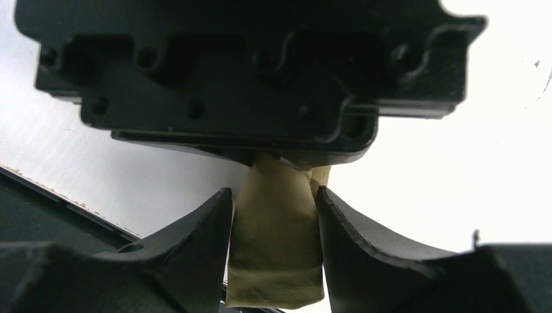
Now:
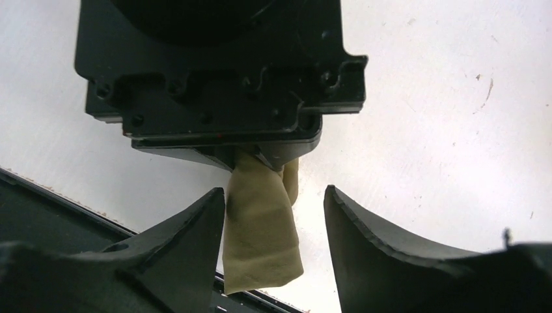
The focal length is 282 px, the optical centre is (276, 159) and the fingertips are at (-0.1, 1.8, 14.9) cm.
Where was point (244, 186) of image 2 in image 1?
[261, 188]
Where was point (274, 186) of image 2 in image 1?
[298, 189]
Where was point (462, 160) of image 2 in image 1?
[506, 162]
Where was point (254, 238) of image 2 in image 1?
[268, 248]
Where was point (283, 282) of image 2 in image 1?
[296, 305]
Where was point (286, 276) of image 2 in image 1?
[301, 299]
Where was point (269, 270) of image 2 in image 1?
[281, 288]
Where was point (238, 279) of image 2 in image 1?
[244, 292]
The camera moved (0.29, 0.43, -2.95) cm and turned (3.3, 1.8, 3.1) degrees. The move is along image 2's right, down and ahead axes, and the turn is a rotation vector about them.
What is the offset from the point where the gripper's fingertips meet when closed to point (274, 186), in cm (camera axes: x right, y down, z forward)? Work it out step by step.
In image 1: (298, 189)
Lens distortion: small
Without the rotation = (298, 189) rotated by (-3.3, -1.8, -3.1) degrees = (291, 204)
Parallax in y = 204 − 186 = 18 px
Pixels from centre = 204 − 159 = 45 px
Depth = (focal length × move down − pixels from centre × move ahead) / parallax = (282 × 0.43 − 45 × (-2.95)) / 18 = (121.26 − (-132.75)) / 18 = 254.01 / 18 = 14.1 cm
Right of the camera = (x − centre x) × depth / focal length = (274 − 276) × 14.1 / 282 = -0.1 cm
Down from the camera = (y − centre y) × depth / focal length = (186 − 159) × 14.1 / 282 = 1.3 cm
Offset = (right, down, depth) − fingertips = (-0.1, 1.3, 14.1) − (-0.1, 1.8, 14.9) = (0.0, -0.5, -0.8) cm
Would the fingertips close on that exact spot? yes
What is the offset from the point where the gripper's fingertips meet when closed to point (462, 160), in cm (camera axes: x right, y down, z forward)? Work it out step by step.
In image 1: (506, 162)
Lens distortion: small
Without the rotation = (506, 162) rotated by (-3.3, -1.8, -3.1) degrees = (492, 166)
Parallax in x = 492 − 462 = 30 px
Pixels from centre = 492 − 276 = 216 px
Depth = (focal length × move right − pixels from centre × move ahead) / parallax = (282 × 0.29 − 216 × (-2.95)) / 30 = (81.78 − (-637.2)) / 30 = 718.98 / 30 = 24.0 cm
Right of the camera ≈ 16.0 cm
Down from the camera ≈ 0.1 cm
Offset = (right, down, depth) − fingertips = (16.0, 0.1, 24.0) − (-0.1, 1.8, 14.9) = (16.1, -1.7, 9.1) cm
Would the fingertips close on that exact spot? no
